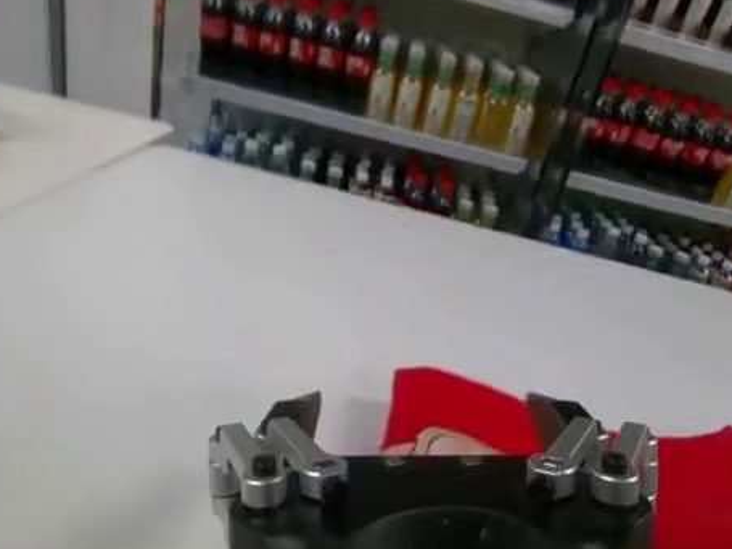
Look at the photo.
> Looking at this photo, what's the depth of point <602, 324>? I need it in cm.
46.8 cm
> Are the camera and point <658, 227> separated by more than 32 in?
yes
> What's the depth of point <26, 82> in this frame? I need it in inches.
76.7 in
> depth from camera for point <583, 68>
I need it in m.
1.168 m
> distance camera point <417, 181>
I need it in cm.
141.3 cm
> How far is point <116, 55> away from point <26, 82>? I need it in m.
0.349 m
